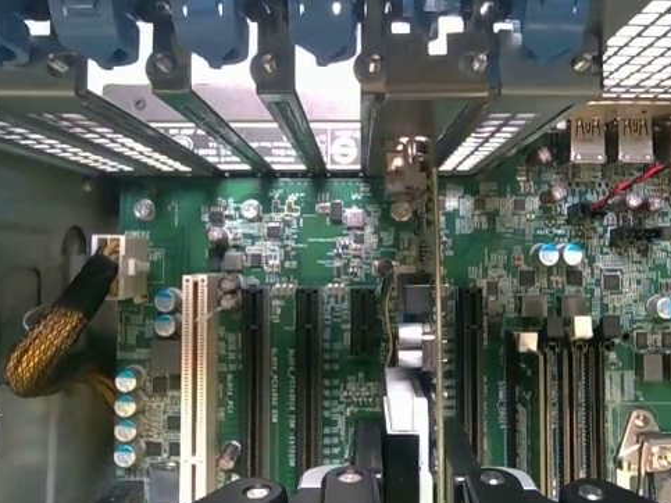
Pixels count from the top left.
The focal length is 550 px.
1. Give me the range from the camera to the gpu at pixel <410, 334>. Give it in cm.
14.8
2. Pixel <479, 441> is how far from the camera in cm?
20.8
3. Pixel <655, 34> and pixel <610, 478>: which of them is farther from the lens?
pixel <610, 478>
